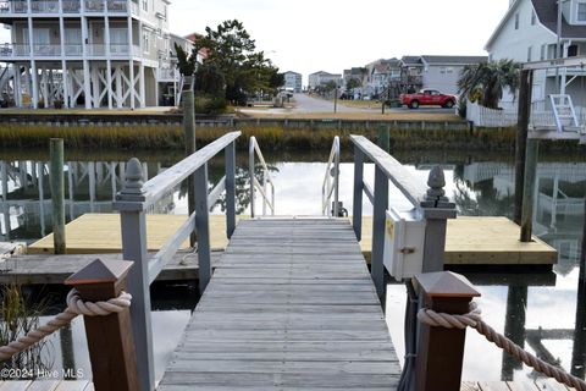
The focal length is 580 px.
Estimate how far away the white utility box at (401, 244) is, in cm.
282.2
